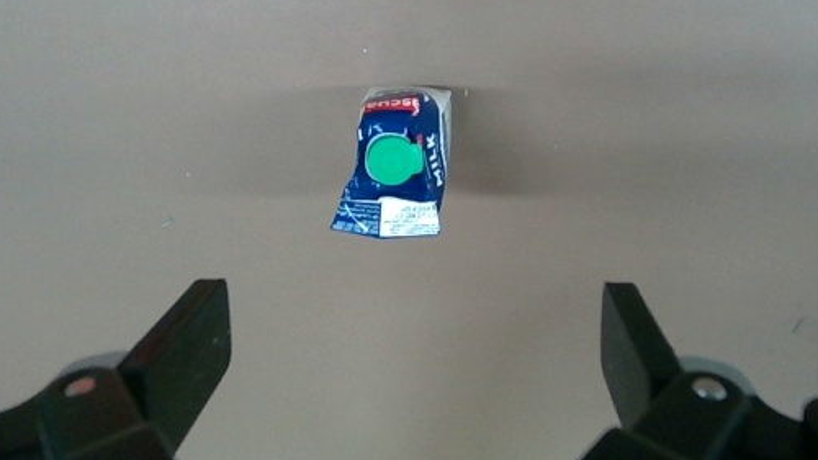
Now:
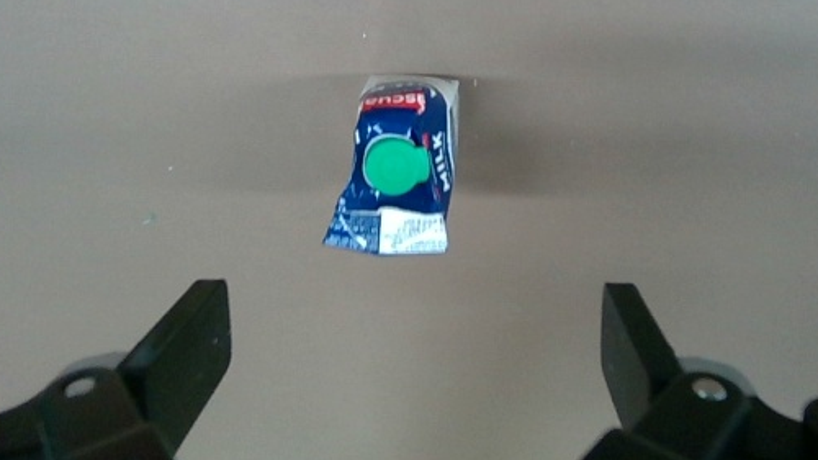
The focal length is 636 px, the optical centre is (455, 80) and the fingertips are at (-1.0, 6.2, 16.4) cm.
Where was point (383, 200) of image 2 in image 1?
[383, 190]
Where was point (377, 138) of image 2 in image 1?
[377, 136]
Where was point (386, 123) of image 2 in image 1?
[385, 123]
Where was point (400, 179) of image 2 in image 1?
[397, 171]
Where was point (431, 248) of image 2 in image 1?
[425, 231]
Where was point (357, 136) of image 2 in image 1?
[360, 134]
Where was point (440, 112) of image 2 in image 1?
[433, 115]
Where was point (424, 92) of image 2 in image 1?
[418, 97]
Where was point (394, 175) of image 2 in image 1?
[392, 168]
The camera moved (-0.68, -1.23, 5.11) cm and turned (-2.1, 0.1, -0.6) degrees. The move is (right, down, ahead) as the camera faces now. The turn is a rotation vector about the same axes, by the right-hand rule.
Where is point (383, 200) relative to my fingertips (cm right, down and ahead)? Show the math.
In image 1: (383, 190)
Lens distortion: small
Without the rotation = (383, 190) rotated by (2.1, -0.1, 0.6) degrees = (381, 165)
Shift in y = 165 - 200 = -35 px
Pixels from centre = 165 - 80 = 85 px
Depth = (focal length * move down - pixels from centre * move ahead) / shift = (636 * (-1.23) - 85 * 5.11) / (-35) = (-782.28 - 434.35) / (-35) = -1216.63 / (-35) = 34.8 cm
Right of the camera = (x - centre x) * depth / focal length = (383 - 455) * 34.8 / 636 = -3.9 cm
Down from the camera = (y - centre y) * depth / focal length = (200 - 80) * 34.8 / 636 = 6.6 cm
From the fingertips = (right, down, depth) - fingertips = (-3.9, 6.6, 34.8) - (-1.0, 6.2, 16.4) = (-2.9, 0.4, 18.4) cm
If I closed now, would that point be between the fingertips? no
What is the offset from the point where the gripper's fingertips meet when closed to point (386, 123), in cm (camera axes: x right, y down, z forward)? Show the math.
In image 1: (385, 123)
Lens distortion: small
Without the rotation = (385, 123) rotated by (2.1, -0.1, 0.6) degrees = (384, 99)
Shift in y = 99 - 123 = -24 px
Pixels from centre = 99 - 80 = 19 px
Depth = (focal length * move down - pixels from centre * move ahead) / shift = (636 * (-1.23) - 19 * 5.11) / (-24) = (-782.28 - 97.09) / (-24) = -879.37 / (-24) = 36.6 cm
Right of the camera = (x - centre x) * depth / focal length = (386 - 455) * 36.6 / 636 = -4.0 cm
Down from the camera = (y - centre y) * depth / focal length = (123 - 80) * 36.6 / 636 = 2.5 cm
From the fingertips = (right, down, depth) - fingertips = (-4.0, 2.5, 36.6) - (-1.0, 6.2, 16.4) = (-3.0, -3.7, 20.2) cm
If I closed now, would that point be between the fingertips? no
